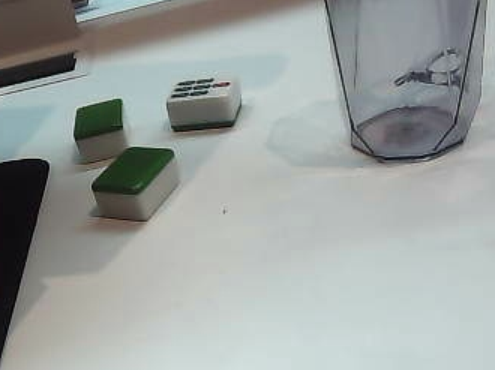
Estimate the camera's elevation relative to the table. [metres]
0.197 m
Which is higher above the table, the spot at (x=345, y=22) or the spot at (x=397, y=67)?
The spot at (x=345, y=22)
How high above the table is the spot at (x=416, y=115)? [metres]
0.026 m
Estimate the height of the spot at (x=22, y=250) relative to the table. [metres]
0.000 m
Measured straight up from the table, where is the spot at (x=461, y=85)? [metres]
0.036 m
